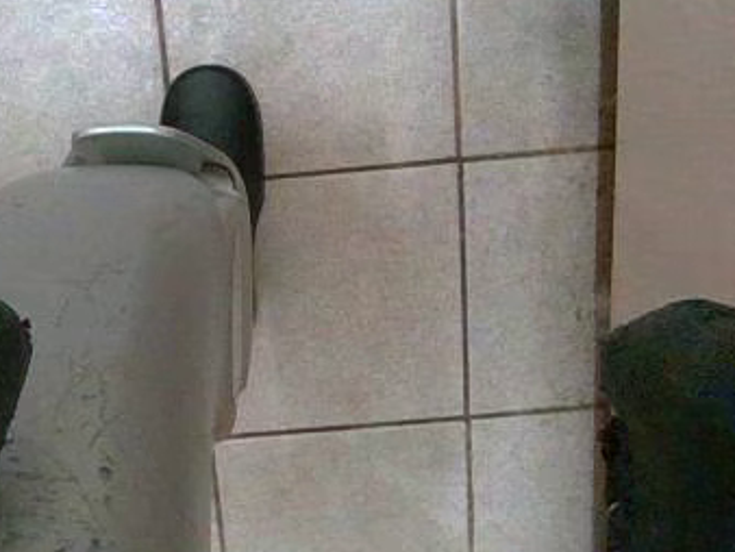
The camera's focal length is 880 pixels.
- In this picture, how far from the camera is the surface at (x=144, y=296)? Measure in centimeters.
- 15.6 cm
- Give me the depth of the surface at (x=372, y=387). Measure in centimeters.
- 65.0 cm
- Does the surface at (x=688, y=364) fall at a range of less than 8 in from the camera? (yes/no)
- yes
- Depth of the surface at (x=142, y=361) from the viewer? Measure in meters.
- 0.134 m
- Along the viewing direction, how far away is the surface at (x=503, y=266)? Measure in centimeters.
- 63.3 cm
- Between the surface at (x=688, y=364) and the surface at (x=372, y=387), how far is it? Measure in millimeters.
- 568 mm
